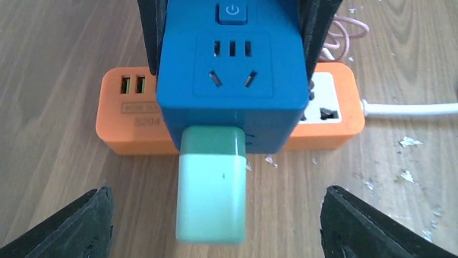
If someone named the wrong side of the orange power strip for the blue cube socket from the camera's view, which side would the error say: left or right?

left

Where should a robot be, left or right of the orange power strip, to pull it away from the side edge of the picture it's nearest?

right

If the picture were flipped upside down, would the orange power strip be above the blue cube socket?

yes

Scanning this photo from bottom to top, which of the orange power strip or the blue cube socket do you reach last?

the blue cube socket

